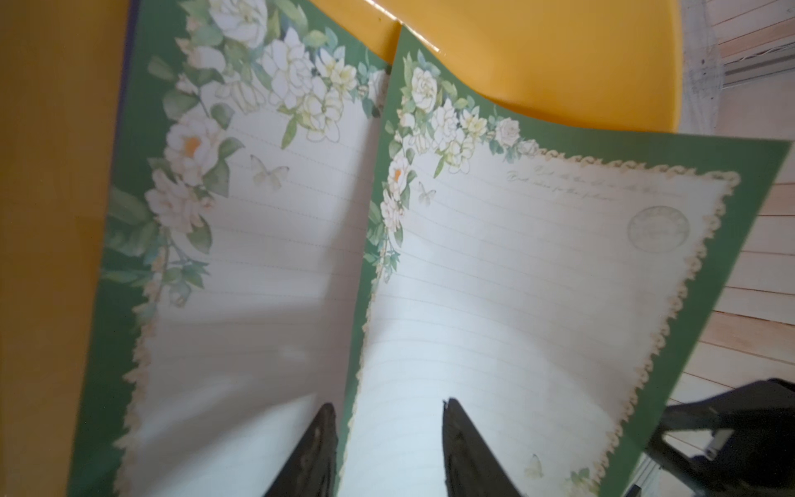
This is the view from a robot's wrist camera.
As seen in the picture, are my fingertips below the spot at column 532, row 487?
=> No.
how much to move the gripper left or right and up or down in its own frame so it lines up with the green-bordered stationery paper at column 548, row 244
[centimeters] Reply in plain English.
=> In the end effector's frame, pointing the fingers straight at the green-bordered stationery paper at column 548, row 244 calls for a shift of 7.5cm right and 3.2cm up.
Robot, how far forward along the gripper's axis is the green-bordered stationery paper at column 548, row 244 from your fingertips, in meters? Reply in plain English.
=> The fingertips would come level with the green-bordered stationery paper at column 548, row 244 after a forward move of 0.058m.
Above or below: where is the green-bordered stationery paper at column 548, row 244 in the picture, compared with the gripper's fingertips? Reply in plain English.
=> The green-bordered stationery paper at column 548, row 244 appears above the gripper's fingertips in the picture.
